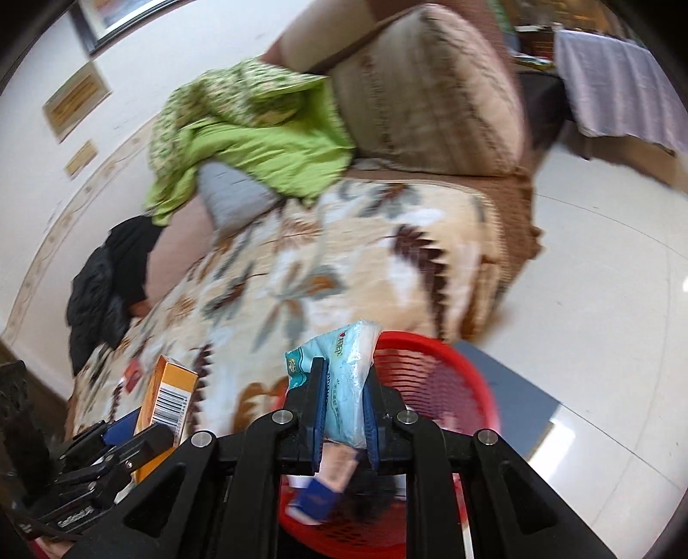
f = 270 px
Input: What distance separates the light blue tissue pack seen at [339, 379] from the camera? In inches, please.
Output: I'd estimate 4.1 in.
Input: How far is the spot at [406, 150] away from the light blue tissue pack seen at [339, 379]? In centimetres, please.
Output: About 51.3 cm.
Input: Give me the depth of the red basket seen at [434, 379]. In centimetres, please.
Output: Somewhere near 23.5 cm.
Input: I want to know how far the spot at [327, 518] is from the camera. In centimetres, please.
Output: Close to 17.7 cm.
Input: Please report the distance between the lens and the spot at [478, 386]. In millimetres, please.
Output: Close to 176 mm.
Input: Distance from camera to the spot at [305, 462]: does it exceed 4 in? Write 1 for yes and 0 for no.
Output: 0
